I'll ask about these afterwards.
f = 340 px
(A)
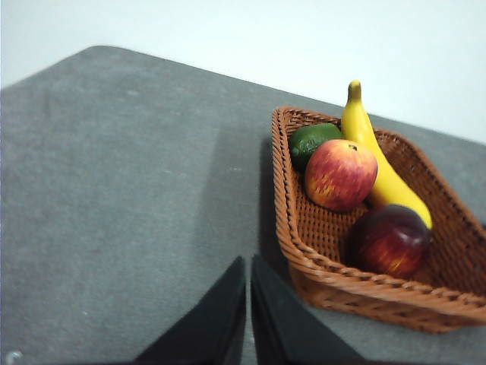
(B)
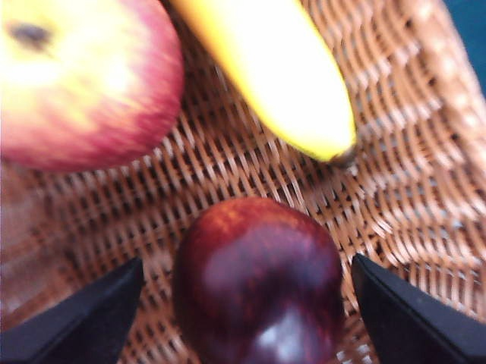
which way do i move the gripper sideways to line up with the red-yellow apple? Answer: left
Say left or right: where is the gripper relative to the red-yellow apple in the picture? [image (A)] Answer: left
